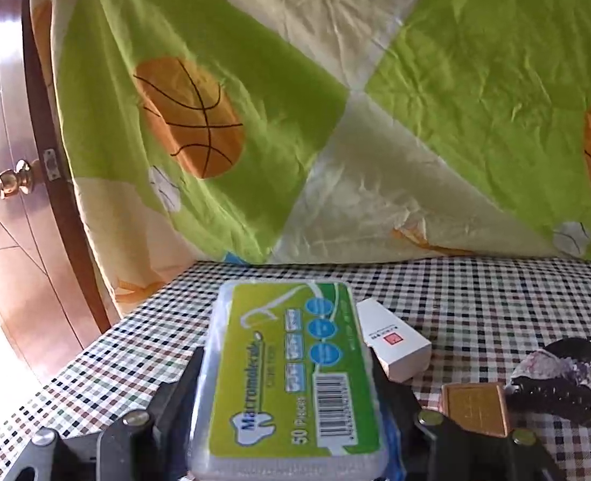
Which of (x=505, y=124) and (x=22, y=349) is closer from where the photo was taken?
(x=505, y=124)

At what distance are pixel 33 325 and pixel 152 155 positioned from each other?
2.152 feet

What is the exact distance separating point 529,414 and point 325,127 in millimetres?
318

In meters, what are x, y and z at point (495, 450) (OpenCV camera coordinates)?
(0.054, 0.053, 0.062)

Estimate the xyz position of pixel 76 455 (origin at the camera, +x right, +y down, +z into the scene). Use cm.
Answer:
(-5.7, 5.5, 5.8)

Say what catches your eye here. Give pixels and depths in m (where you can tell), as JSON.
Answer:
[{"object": "clear floss-pick box", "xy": [290, 388]}, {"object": "counter", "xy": [131, 377], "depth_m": 0.247}]

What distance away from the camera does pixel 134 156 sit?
1.354 feet

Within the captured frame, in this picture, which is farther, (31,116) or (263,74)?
(31,116)

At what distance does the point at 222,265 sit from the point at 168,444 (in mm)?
398

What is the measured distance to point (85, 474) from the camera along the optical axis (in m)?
0.06

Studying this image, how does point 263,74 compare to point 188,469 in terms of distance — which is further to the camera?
point 263,74

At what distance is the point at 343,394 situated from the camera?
0.266 feet

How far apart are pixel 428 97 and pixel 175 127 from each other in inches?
10.93

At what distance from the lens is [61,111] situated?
369 mm

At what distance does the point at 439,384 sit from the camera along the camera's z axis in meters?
0.20

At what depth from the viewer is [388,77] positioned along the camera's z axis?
287 millimetres

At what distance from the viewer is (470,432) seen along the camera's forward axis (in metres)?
0.07

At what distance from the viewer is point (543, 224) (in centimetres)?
29.6
